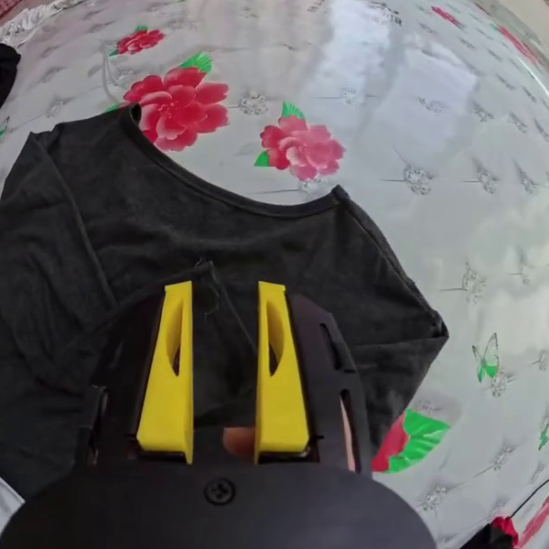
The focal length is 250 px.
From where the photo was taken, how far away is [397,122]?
270mm

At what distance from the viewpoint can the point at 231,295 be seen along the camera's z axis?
0.213m

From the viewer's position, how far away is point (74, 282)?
195 mm

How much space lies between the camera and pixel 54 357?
0.572 feet

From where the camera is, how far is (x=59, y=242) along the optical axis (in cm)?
20.0

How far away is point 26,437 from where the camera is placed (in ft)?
0.507

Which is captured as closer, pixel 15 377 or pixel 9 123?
pixel 15 377

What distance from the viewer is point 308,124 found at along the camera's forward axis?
257 mm

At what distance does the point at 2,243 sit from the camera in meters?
0.187

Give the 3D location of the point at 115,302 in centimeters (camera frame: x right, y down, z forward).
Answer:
(-14.1, 2.4, 19.8)

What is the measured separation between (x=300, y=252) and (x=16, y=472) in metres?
0.438

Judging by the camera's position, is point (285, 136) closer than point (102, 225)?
No

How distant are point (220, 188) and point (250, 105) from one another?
0.368ft

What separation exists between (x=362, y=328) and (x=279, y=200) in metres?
0.135

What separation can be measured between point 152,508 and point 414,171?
0.329m

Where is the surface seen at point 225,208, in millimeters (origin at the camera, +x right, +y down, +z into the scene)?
(-43, -61, 228)

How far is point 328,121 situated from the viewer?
26.0cm

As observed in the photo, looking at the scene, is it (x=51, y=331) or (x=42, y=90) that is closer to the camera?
(x=51, y=331)

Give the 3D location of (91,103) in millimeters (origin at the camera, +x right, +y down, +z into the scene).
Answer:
(-230, -244, 245)

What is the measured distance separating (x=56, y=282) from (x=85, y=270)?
38mm

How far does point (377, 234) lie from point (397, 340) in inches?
3.73
